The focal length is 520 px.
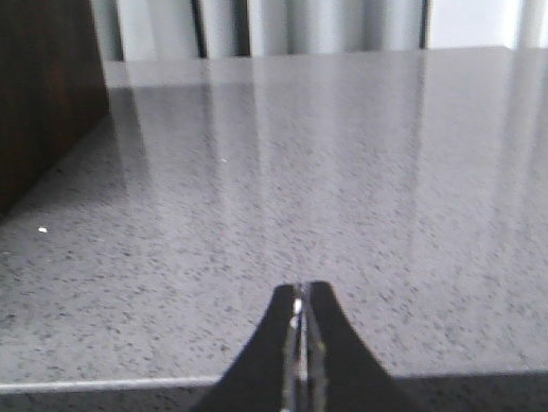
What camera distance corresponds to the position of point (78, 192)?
38.4 centimetres

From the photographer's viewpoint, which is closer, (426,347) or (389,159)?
(426,347)

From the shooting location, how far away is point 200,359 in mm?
230

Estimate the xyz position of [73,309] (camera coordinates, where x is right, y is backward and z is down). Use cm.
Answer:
(-9.8, -26.7, 5.1)

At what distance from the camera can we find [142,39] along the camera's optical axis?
0.771 m

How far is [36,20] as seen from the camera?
1.315ft

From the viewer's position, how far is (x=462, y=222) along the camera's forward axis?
0.315 m

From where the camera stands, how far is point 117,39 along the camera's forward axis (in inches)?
30.94

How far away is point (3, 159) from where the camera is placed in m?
0.357

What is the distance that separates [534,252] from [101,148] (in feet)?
1.158

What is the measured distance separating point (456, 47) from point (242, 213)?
56.7 centimetres

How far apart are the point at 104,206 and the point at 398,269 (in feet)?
0.669

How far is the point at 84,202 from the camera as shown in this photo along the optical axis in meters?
0.371

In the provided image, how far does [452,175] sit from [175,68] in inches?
18.46

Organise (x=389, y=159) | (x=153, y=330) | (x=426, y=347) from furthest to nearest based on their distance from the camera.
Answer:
(x=389, y=159) → (x=153, y=330) → (x=426, y=347)

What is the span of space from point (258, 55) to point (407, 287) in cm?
58.3

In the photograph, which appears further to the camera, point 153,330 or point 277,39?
point 277,39

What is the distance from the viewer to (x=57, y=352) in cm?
24.2

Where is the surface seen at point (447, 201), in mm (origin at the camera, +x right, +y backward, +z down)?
(115, -340, -3)

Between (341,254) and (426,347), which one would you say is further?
(341,254)

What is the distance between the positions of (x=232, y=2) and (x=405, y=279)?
60.2 centimetres

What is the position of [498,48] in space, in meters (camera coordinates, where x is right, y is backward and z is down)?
(0.328, -0.735, -0.230)

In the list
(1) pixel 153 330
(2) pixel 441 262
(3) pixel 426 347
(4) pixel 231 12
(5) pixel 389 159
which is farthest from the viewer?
(4) pixel 231 12
